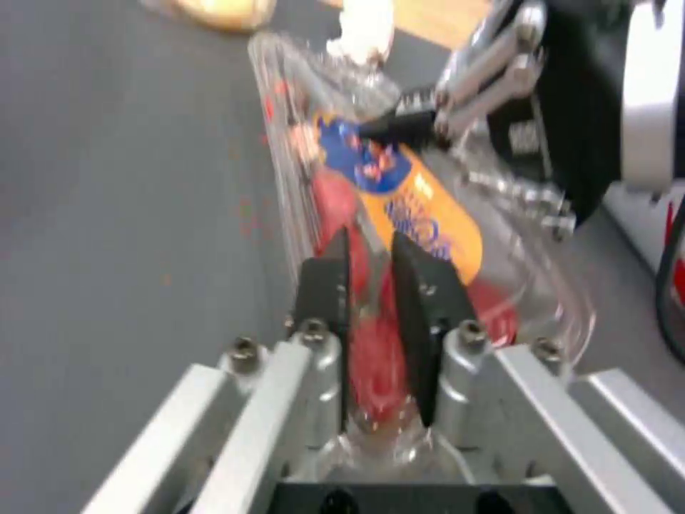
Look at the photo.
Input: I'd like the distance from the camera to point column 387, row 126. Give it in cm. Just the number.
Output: 18.2
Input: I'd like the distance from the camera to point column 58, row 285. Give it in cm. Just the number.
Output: 13.2
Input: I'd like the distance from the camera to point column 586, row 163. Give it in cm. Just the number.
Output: 13.6
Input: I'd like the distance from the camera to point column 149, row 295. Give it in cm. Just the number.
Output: 14.1
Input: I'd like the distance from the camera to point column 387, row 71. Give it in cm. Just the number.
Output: 32.5
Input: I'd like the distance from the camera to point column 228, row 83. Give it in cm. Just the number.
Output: 23.6
